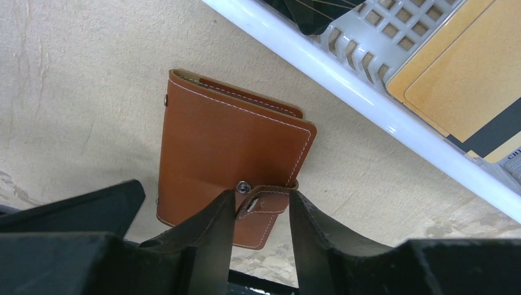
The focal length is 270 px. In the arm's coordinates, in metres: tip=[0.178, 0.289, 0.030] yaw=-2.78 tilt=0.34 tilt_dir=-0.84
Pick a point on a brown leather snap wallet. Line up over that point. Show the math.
Brown leather snap wallet: pixel (239, 136)
Where the gripper would land: (262, 198)
Error right in the image ≈ -0.012 m
Error up in the image ≈ 0.034 m
Image right, in the arm's axes = (cos(yaw), sin(yaw)) = (cos(-2.78), sin(-2.78)) = (-0.935, -0.354)
Image up, in the arm's axes = (-sin(yaw), cos(yaw)) = (0.354, -0.935)
Move = error right · image right + error up · image up = -0.012 · (-0.935, -0.354) + 0.034 · (0.354, -0.935) = (0.023, -0.028) m
New position = tip + move = (0.178, 0.289) + (0.023, -0.028) = (0.201, 0.261) m
Distance to move = √(0.023² + (-0.028)²) = 0.036 m
Lined up to begin with (within 0.02 m)? 0.036 ≥ 0.02, so no
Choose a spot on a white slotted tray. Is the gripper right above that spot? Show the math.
White slotted tray: pixel (481, 177)
Where the gripper would land: (262, 198)
Error right in the image ≈ 0.094 m
Error up in the image ≈ 0.033 m
Image right, in the arm's axes = (cos(yaw), sin(yaw)) = (cos(-2.78), sin(-2.78)) = (-0.935, -0.354)
Image up, in the arm's axes = (-sin(yaw), cos(yaw)) = (0.354, -0.935)
Move = error right · image right + error up · image up = 0.094 · (-0.935, -0.354) + 0.033 · (0.354, -0.935) = (-0.076, -0.064) m
New position = tip + move = (0.178, 0.289) + (-0.076, -0.064) = (0.102, 0.225) m
Distance to move = √((-0.076)² + (-0.064)²) = 0.099 m
Lined up (within 0.02 m)? 0.099 ≥ 0.02, so no
